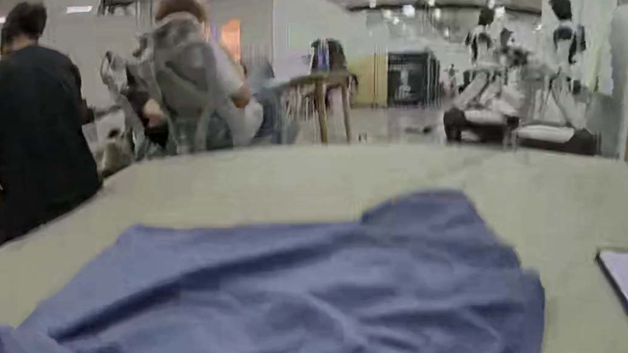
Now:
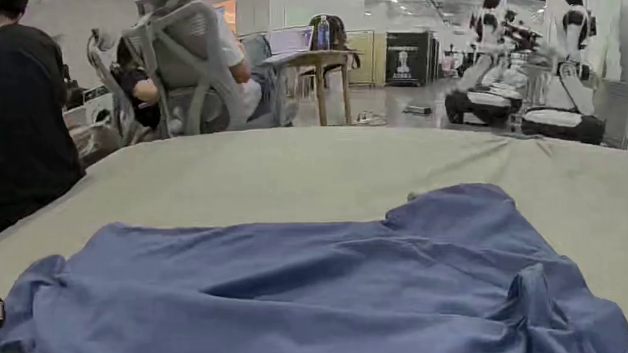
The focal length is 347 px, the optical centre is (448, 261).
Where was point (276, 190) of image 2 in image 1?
[275, 197]
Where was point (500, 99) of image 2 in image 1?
[496, 116]
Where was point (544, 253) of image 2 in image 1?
[488, 238]
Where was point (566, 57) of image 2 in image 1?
[557, 72]
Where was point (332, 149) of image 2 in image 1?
[322, 163]
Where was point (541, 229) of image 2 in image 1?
[492, 222]
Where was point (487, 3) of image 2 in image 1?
[481, 21]
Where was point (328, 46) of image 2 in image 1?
[328, 68]
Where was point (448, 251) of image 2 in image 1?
[408, 239]
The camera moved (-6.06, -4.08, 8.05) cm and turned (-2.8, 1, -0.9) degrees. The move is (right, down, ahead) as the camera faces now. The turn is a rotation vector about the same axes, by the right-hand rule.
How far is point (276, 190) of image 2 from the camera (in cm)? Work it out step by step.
Same point in image 1: (275, 197)
Lens distortion: too large to triangulate
Depth by eye ≈ 50.0 cm
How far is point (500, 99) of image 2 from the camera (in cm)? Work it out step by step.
Same point in image 1: (496, 116)
Lens distortion: too large to triangulate
Depth by eye ≈ 344.0 cm
